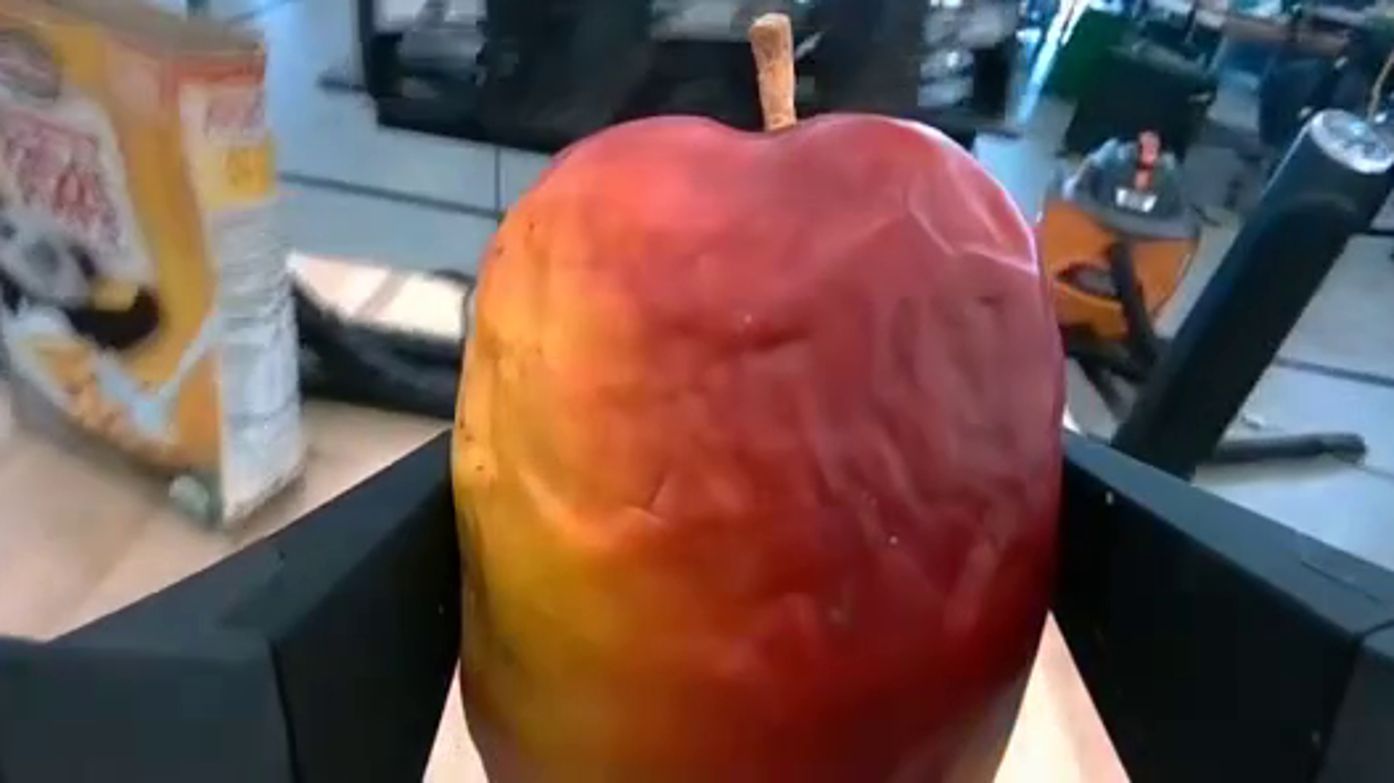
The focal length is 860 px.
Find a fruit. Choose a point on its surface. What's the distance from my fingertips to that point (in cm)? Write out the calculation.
Where the fingertips would meet: pixel (767, 458), depth ≈ 10.9 cm
Fruit: pixel (760, 390), depth ≈ 7.4 cm
Forward = object depth − fingertip depth = 7.4 − 10.9 = -3.5 cm
Right of the fingertips ≈ -0.4 cm
Down from the fingertips ≈ -1.2 cm
Straight-line distance = √(forward² + right² + down²) = √((-3.5)² + (-0.4)² + (-1.2)²) = 3.7 cm
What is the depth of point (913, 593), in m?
0.077
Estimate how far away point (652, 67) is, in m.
0.232
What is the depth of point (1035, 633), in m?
0.086
